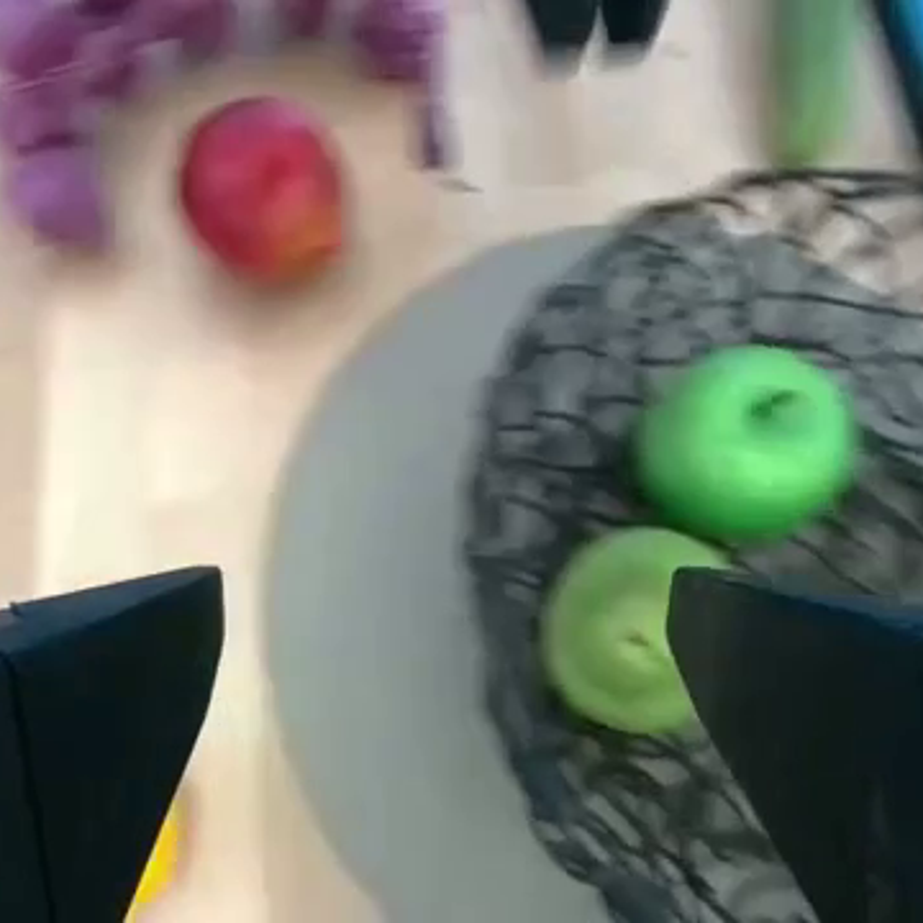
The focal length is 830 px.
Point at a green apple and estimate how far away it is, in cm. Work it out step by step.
Position in the image: (747, 437)
Edges: (679, 376), (817, 514)
Apparent size = √((817 − 679)² + (514 − 376)²) = 195 px
Actual size ≈ 7.3 cm
Depth = focal length × actual size ÷ apparent size = 830 × 7.3 ÷ 195 = 31.1 cm
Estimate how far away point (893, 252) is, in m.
0.441
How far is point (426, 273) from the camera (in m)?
0.424
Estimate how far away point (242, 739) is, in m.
0.346
